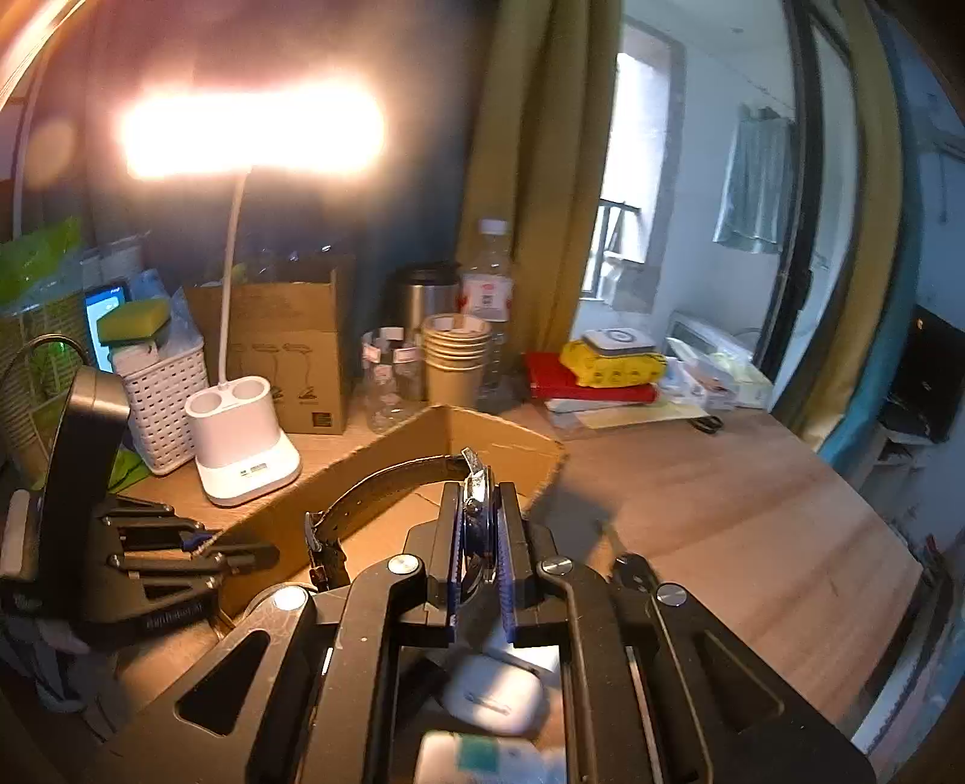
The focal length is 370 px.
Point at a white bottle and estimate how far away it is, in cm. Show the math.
Position in the image: (487, 284)
Opposite edges: (464, 304), (509, 304)
Apparent size = 509 - 464 = 45 px
Actual size ≈ 5.5 cm
Depth = focal length * actual size / apparent size = 370 * 5.5 / 45 = 45.2 cm
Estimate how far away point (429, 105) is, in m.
0.331
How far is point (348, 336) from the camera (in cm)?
40.9
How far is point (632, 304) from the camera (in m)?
2.167
